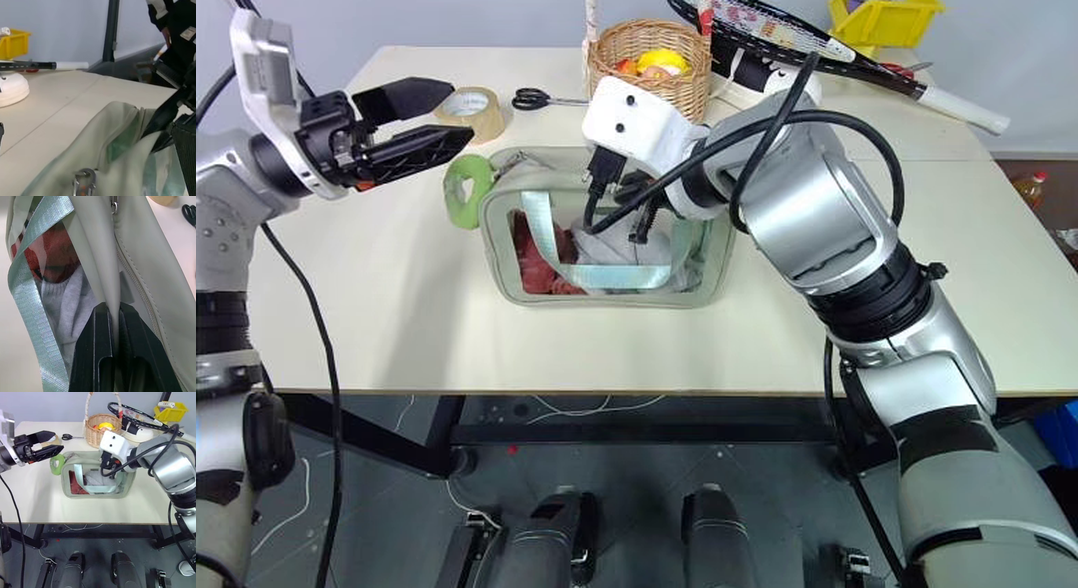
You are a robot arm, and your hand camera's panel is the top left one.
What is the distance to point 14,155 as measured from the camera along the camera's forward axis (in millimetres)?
418

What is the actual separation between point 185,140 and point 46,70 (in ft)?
2.668

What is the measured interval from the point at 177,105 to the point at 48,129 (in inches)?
13.23

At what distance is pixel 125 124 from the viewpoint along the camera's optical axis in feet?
0.829

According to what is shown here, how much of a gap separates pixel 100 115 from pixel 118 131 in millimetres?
25

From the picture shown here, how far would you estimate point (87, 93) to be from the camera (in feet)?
2.340

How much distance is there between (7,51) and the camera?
78.5 centimetres

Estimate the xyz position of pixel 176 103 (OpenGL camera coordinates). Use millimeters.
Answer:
(67, -5, -225)

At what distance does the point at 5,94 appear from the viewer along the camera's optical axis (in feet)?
1.898

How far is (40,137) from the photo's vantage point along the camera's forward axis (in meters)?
0.482

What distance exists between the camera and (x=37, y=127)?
0.515m

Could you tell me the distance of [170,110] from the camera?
0.730 feet

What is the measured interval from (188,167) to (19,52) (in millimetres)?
827

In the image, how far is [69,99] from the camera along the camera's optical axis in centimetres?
66.3

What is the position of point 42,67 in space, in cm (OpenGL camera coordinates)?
(-17.6, 9.5, -77.4)

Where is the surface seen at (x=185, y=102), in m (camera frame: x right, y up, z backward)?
(0.073, -0.004, -0.224)
